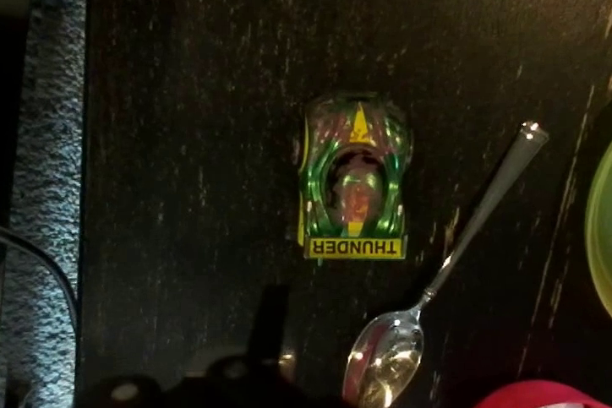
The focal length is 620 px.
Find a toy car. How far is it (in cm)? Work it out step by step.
Location: (356, 155)
Edges: (353, 259), (357, 94)
Apparent size = √((357 − 353)² + (259 − 94)²) = 165 px
Real size ≈ 8.2 cm
Distance from the camera = focal length × real size ÷ apparent size = 620 × 8.2 ÷ 165 = 30.8 cm
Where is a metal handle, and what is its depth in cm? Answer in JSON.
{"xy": [529, 140], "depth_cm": 34.8}
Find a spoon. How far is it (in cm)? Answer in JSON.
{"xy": [386, 351], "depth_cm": 35.8}
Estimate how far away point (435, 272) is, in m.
0.37
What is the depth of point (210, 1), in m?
0.30
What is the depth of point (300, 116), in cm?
32.8
